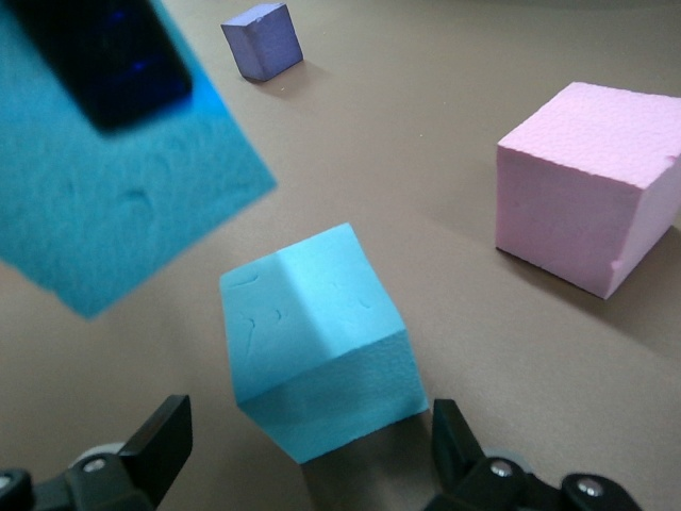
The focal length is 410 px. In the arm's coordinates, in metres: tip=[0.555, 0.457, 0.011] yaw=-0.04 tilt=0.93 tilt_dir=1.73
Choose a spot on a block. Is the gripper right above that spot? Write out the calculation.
Block: at (325, 373)
Going straight down, the gripper lands at: (316, 407)
Offset right in the picture ≈ 0.014 m
Offset up in the picture ≈ -0.005 m, ignoring height (the point only appears above the landing spot because of the viewpoint)
Picture right, in the arm's axes = (cos(yaw), sin(yaw)) = (cos(-0.04), sin(-0.04)) = (0.999, -0.040)
Picture up, in the arm's axes = (-sin(yaw), cos(yaw)) = (0.040, 0.999)
Move = offset right × picture right + offset up × picture up = 0.014 × (0.999, -0.040) + (-0.005) × (0.040, 0.999) = (0.014, -0.006) m
Goal = tip + move = (0.555, 0.457) + (0.014, -0.006) = (0.569, 0.451) m
Length of the move = √(0.014² + (-0.006)²) = 0.015 m
Lined up (within 0.02 m)? 0.015 < 0.02, so yes
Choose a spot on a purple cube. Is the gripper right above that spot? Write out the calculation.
Purple cube: at (261, 34)
Going straight down, the gripper lands at: (316, 407)
Offset right in the picture ≈ -0.068 m
Offset up in the picture ≈ 0.433 m
Picture right, in the arm's axes = (cos(yaw), sin(yaw)) = (cos(-0.04), sin(-0.04)) = (0.999, -0.040)
Picture up, in the arm's axes = (-sin(yaw), cos(yaw)) = (0.040, 0.999)
Move = offset right × picture right + offset up × picture up = -0.068 × (0.999, -0.040) + 0.433 × (0.040, 0.999) = (-0.051, 0.435) m
Goal = tip + move = (0.555, 0.457) + (-0.051, 0.435) = (0.504, 0.892) m
Length of the move = √((-0.051)² + 0.435²) = 0.438 m
Lined up (within 0.02 m)? 0.438 ≥ 0.02, so no
